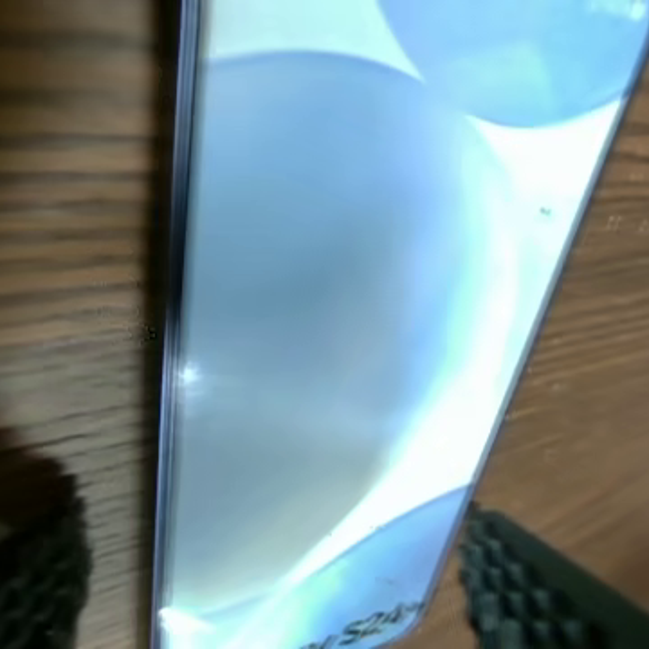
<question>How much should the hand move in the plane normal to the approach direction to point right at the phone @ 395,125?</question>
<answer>right 1.6 centimetres, up 6.2 centimetres</answer>
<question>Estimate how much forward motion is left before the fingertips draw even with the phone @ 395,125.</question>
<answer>0.8 centimetres</answer>
